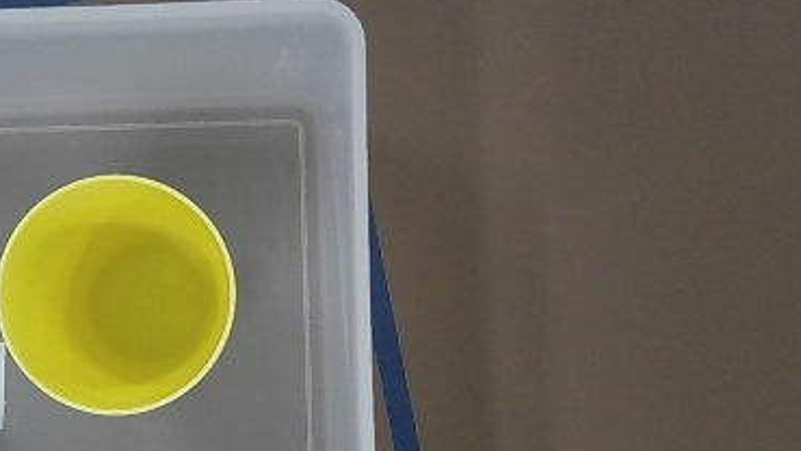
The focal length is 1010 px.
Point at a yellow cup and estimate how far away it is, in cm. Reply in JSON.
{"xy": [117, 276], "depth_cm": 39.7}
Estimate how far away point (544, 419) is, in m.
0.40
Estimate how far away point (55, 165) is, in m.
0.40
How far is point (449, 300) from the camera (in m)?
0.40
